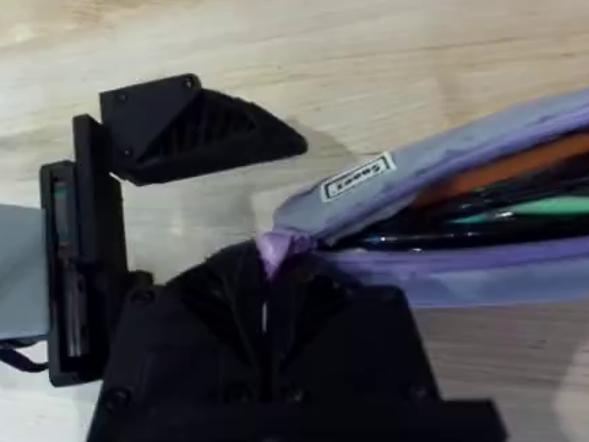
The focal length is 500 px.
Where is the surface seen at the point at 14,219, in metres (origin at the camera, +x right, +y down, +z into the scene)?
(-0.121, -0.001, 0.208)

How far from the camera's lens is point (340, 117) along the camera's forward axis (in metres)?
0.336

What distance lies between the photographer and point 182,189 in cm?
37.4

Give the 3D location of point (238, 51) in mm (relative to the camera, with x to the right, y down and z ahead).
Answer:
(-42, -128, 372)

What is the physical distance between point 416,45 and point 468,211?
144 millimetres

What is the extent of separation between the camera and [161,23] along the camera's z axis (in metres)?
0.402

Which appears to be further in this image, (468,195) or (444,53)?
(444,53)

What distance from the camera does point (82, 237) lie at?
21.7cm

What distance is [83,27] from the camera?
0.433 meters

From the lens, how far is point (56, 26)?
1.466ft

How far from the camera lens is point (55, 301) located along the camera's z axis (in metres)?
0.214

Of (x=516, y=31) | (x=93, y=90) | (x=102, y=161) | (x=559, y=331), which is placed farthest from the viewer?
(x=93, y=90)

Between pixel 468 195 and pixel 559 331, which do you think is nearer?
pixel 468 195

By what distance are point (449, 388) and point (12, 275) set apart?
23.7 centimetres

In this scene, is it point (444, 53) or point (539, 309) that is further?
point (444, 53)

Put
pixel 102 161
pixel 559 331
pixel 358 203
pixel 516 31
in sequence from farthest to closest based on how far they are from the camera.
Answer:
pixel 516 31, pixel 559 331, pixel 102 161, pixel 358 203

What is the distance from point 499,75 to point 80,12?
356 mm

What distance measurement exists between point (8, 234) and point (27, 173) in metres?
0.265

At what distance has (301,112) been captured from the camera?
13.64 inches

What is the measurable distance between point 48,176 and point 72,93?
9.26 inches

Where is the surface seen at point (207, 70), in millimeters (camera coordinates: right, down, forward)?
(-67, -117, 380)

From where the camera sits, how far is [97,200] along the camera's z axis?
0.729 ft

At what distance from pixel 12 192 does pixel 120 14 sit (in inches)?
7.39
